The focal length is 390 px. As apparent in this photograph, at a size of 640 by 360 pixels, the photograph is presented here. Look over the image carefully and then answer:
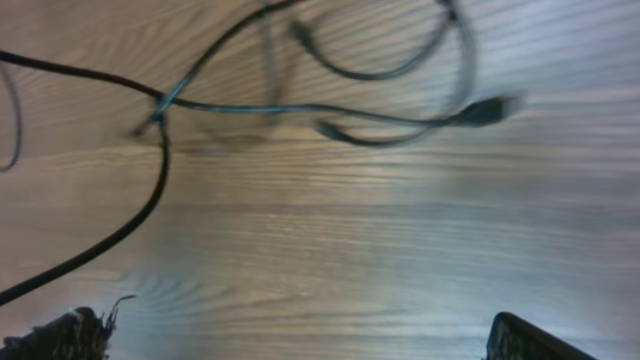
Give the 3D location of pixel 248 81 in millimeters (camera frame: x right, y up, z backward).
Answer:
(-67, 91, -358)

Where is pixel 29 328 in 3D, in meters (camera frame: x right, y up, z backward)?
(-0.497, -0.254, -0.629)

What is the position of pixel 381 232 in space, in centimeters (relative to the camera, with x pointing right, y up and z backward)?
(5.1, -4.4, -32.8)

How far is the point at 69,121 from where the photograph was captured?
482 mm

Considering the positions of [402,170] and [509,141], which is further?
[402,170]

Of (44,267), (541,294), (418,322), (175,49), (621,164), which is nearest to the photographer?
(621,164)

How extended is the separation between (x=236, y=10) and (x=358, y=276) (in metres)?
0.264

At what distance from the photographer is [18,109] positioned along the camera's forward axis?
52.8 centimetres

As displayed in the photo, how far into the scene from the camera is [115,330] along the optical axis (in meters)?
0.519

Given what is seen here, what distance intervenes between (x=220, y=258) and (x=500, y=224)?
0.897ft

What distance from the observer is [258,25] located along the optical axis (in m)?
0.344

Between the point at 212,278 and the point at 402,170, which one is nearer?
the point at 402,170

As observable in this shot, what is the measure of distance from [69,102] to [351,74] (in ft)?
1.240

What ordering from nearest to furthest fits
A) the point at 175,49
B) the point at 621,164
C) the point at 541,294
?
the point at 621,164, the point at 541,294, the point at 175,49

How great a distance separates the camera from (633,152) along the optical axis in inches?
9.77

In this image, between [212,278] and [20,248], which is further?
[20,248]

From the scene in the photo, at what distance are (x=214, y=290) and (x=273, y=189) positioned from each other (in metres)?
0.146

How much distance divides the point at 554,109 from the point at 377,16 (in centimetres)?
14.1

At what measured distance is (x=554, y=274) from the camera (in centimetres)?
27.8

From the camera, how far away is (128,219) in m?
0.465

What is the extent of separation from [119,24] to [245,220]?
0.259 m

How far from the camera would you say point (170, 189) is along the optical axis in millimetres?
425

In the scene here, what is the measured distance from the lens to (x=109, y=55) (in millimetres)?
431
